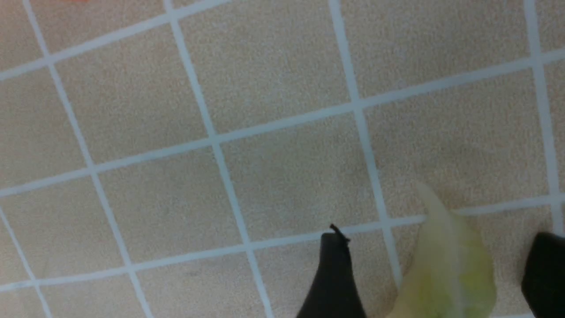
[request] For this image, determine the depth of point (532,164).
[reply] Maybe 11cm.
[request] Give me the range from the camera to point (72,36).
[reply] I'd estimate 13cm.
[request] From where this photo was taken, how far away is point (282,148)?
[reply] About 12cm.
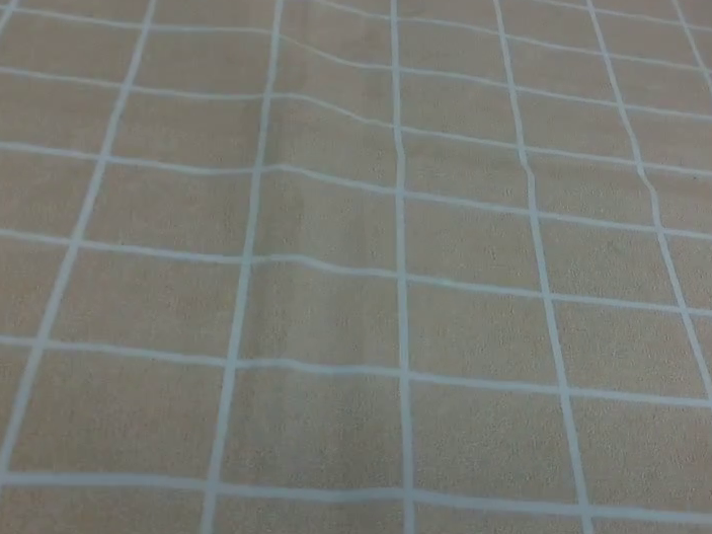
[request] For this image, determine the depth of point (308,424).
[reply] Maybe 24cm.
[request] Give me the range from the camera to point (489,452).
[reply] I'd estimate 25cm.
[request] From where this photo was taken, how far away is point (130,408)?
[reply] About 24cm.
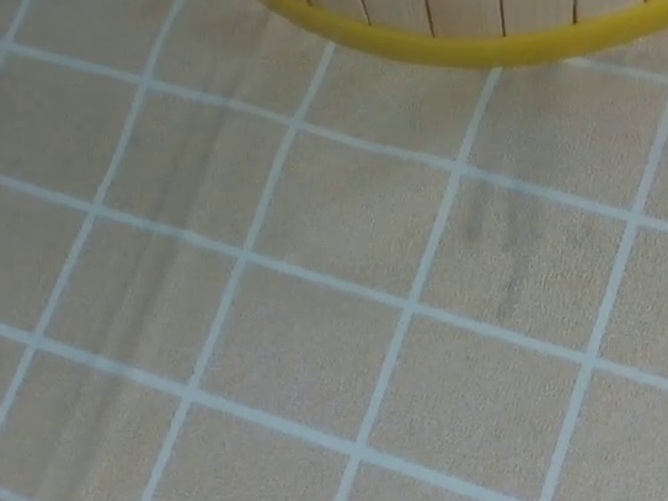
[request] For this image, determine the depth of point (315,325).
[reply] Maybe 30cm.
[request] Give me the range from the camera to point (149,457).
[reply] I'd estimate 30cm.
[request] From where this photo was taken, how far away is point (447,27)?
[reply] About 30cm.
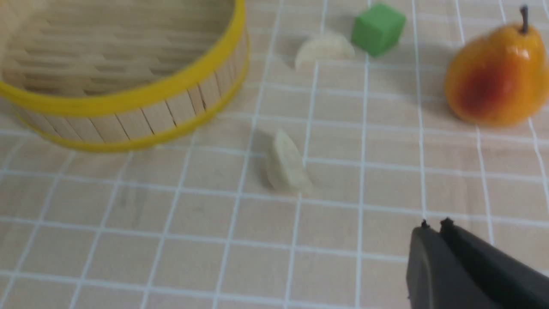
[request] For this image, determine the depth of point (118,170).
[reply] Maybe 32cm.
[request] Give me the range from the camera to point (305,60).
[reply] I'd estimate 39cm.
[request] From where this photo was taken, how far away is point (456,111)?
[reply] About 33cm.
